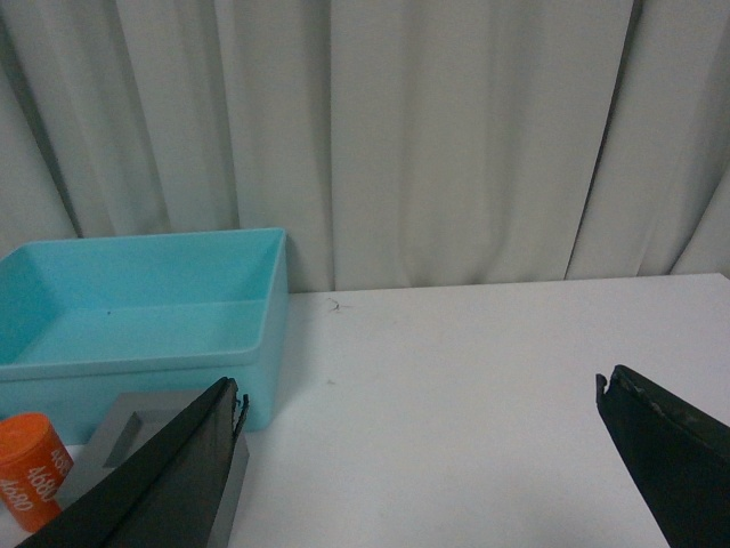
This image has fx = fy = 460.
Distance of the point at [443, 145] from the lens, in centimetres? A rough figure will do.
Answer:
52cm.
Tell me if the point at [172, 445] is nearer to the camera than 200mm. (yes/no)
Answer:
Yes.
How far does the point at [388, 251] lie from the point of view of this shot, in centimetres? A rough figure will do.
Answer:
59cm.
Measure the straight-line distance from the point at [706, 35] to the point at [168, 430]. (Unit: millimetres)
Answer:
587mm.
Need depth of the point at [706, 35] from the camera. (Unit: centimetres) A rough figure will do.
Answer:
45cm.
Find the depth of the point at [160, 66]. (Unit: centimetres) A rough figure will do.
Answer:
45cm.
